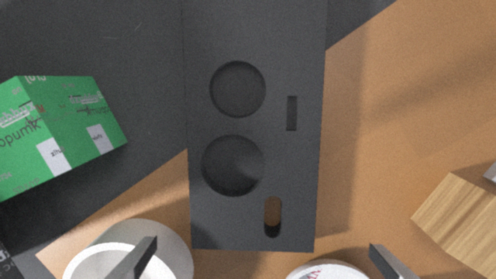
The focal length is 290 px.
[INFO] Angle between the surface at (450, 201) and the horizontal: 90 deg
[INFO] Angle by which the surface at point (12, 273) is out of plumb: 38 deg
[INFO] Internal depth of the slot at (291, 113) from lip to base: 0.6 cm
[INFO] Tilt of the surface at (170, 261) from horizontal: 90 deg
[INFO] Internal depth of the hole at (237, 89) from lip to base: 1.3 cm
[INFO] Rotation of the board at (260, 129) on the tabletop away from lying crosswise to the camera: 90 deg
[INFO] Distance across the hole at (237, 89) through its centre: 3.6 cm
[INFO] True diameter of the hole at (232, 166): 4.4 cm
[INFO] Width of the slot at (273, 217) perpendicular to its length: 1.2 cm
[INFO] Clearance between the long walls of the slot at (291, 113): 0.7 cm
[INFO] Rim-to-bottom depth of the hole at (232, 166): 1.3 cm
